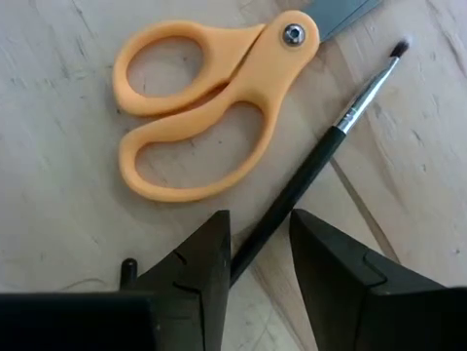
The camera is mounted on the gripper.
Operator: In the wrist camera image, does the gripper need to move up or down to point straight at the thin black brush @ 317,160?
Robot: up
Operator: Looking down from my wrist, is the thin black brush @ 317,160 off to my left? Yes or no?
Robot: no
